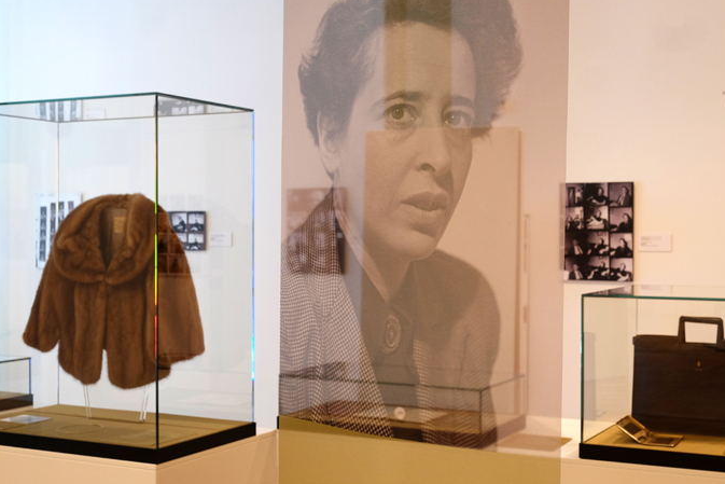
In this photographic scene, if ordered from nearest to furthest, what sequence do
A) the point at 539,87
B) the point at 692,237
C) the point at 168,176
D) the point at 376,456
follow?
the point at 539,87
the point at 376,456
the point at 168,176
the point at 692,237

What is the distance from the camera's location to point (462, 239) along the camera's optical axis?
1.50m

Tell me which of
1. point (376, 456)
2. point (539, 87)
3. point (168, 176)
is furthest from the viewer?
point (168, 176)

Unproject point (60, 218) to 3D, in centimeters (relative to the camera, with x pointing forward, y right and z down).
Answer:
(238, -80, -6)

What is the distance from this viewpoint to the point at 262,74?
6.19 m

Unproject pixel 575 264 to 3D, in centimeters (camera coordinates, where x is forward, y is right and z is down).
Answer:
(519, 128, 14)

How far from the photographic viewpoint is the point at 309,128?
1.75 meters

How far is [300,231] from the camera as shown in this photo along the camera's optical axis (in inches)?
70.7

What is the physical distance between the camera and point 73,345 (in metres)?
2.41

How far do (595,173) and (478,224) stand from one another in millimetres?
3837

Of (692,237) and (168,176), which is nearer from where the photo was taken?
(168,176)

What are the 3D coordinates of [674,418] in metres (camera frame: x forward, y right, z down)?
(2.51, 0.91, 0.52)

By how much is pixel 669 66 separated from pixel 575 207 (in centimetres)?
96

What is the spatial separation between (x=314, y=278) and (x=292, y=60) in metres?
0.44

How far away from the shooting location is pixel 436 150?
1532mm

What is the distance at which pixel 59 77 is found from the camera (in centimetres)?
695

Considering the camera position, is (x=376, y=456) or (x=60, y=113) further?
(x=60, y=113)

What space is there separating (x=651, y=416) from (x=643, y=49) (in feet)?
9.75

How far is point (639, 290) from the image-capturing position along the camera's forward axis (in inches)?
102

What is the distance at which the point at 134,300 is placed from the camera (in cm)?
229

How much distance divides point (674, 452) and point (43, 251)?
1.82m

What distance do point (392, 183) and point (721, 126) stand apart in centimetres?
370

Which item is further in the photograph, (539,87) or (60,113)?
(60,113)
